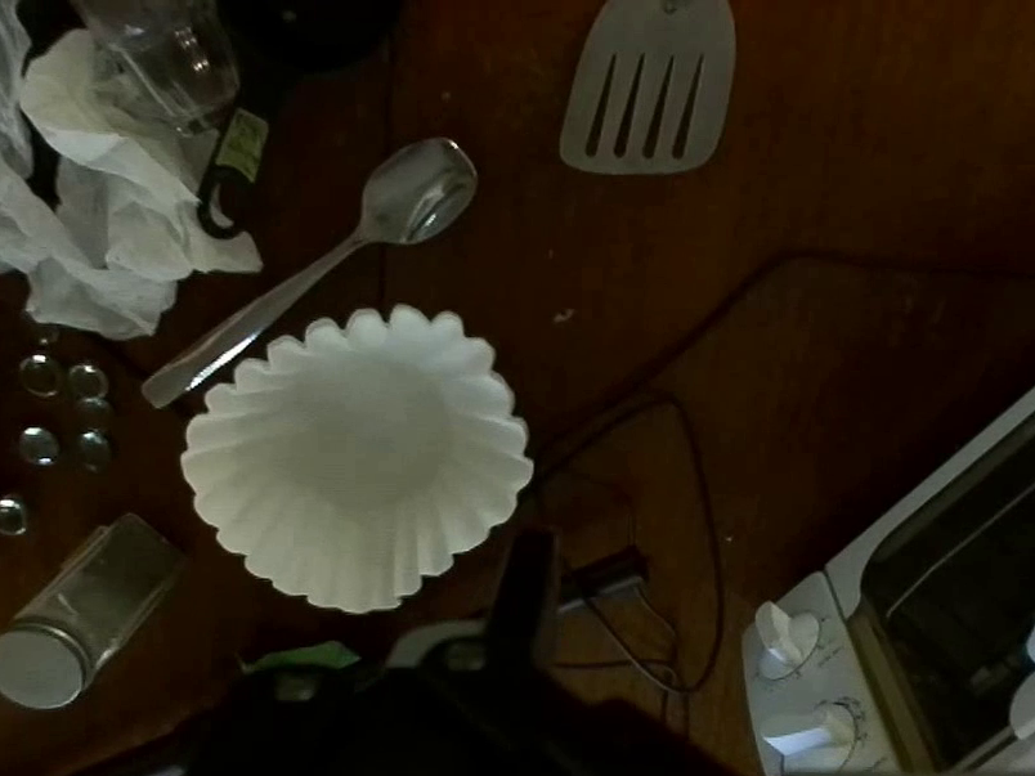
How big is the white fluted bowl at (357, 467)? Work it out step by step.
Actual span: about 15.5 cm
Opposite edges: (227, 548), (492, 361)
Span in the image = sqrt((492 - 227)^2 + (548 - 361)^2) = 324 px
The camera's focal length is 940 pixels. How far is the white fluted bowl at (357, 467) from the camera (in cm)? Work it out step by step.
Distance = focal length * actual span / span in the image = 940 * 15.5 / 324 = 45.0 cm
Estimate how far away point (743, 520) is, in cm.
52.4
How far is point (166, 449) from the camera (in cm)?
49.6
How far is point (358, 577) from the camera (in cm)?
48.6
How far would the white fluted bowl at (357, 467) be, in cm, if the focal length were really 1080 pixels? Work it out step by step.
Distance = focal length * actual span / span in the image = 1080 * 15.5 / 324 = 51.7 cm
